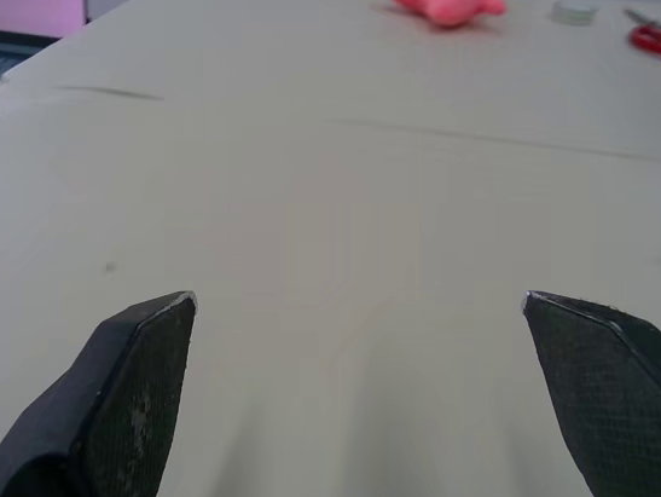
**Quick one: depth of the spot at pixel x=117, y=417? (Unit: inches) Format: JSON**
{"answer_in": 2.4}

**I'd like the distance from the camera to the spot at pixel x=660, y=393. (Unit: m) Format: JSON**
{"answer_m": 0.062}

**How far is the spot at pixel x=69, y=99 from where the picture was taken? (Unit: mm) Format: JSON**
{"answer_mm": 310}

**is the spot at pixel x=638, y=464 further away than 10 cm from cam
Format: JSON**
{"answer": false}

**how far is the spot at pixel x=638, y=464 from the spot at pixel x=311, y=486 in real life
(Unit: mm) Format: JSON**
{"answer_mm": 85}

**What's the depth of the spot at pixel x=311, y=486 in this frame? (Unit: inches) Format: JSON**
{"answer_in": 5.0}

